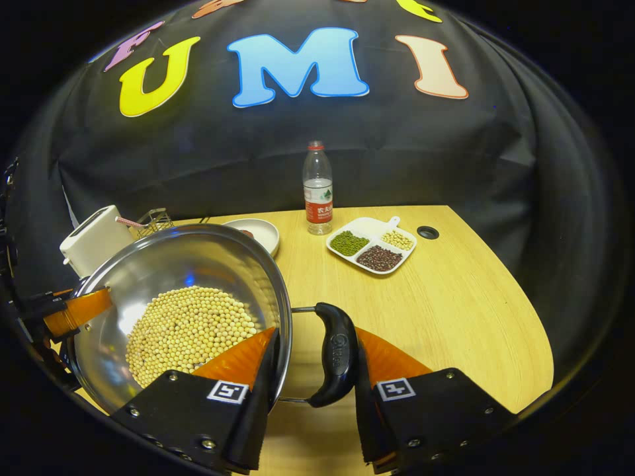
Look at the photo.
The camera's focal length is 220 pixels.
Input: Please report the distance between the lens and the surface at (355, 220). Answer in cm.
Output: 49.3
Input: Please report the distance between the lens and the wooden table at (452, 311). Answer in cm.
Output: 27.6
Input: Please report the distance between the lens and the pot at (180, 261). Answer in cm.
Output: 22.1
